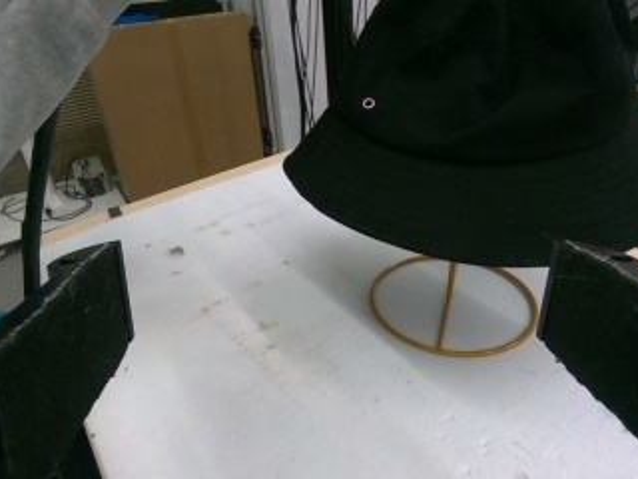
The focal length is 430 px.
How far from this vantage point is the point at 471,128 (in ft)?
0.925

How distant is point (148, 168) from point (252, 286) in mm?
1775

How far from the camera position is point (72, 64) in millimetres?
340

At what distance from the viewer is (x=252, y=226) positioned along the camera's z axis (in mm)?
624

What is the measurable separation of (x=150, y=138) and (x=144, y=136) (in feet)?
0.095

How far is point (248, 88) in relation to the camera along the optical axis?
217.0 centimetres

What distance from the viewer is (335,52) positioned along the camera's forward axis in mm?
1432

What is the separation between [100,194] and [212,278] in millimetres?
2049

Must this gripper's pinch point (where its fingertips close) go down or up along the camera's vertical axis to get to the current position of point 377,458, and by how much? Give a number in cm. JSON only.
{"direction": "down", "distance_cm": 14.4}

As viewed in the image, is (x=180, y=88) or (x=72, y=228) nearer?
(x=72, y=228)

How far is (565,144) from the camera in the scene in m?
0.281

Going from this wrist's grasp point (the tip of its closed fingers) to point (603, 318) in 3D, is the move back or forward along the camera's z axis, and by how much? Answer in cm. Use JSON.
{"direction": "back", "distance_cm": 3.6}

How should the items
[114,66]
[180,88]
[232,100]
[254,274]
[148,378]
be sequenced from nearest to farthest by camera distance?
[148,378] < [254,274] < [114,66] < [180,88] < [232,100]

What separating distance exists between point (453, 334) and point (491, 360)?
0.040m

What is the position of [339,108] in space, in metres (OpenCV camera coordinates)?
(0.015, -0.100, 0.333)

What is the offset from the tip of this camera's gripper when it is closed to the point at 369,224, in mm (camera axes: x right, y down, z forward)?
(33, -16, 180)

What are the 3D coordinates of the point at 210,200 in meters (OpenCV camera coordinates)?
(-0.184, -0.066, 0.720)

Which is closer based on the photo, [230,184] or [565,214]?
[565,214]

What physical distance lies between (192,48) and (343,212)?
1949mm

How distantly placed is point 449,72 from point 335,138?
0.298ft

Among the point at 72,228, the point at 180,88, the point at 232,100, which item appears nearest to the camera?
the point at 72,228

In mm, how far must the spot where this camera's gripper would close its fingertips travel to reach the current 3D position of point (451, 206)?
191

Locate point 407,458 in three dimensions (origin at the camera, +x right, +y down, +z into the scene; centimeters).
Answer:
(6.0, 14.9, 30.0)

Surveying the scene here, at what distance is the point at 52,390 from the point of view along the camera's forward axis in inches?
2.30

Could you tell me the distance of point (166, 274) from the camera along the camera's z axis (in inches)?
20.77

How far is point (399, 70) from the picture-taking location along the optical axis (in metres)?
0.304
